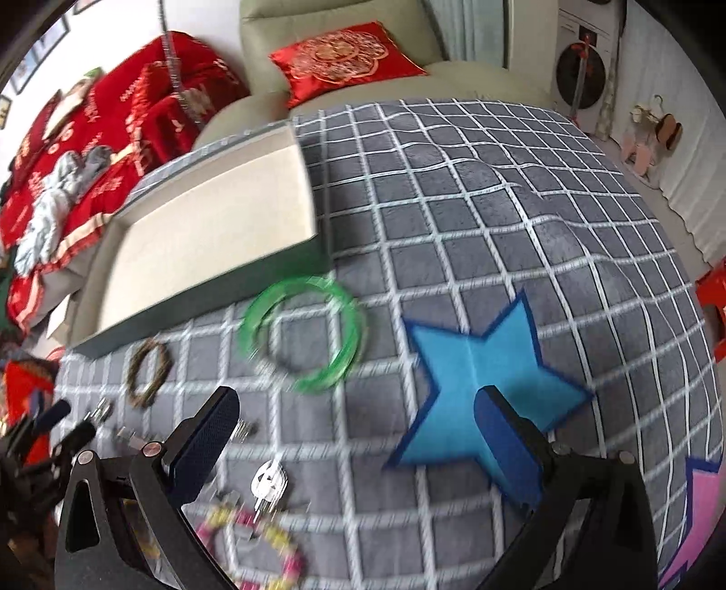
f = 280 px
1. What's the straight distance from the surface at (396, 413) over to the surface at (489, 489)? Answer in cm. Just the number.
7.0
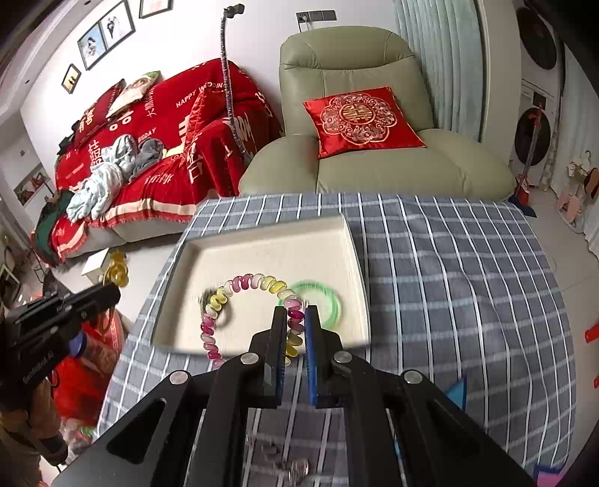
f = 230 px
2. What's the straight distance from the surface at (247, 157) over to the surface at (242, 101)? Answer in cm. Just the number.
60.2
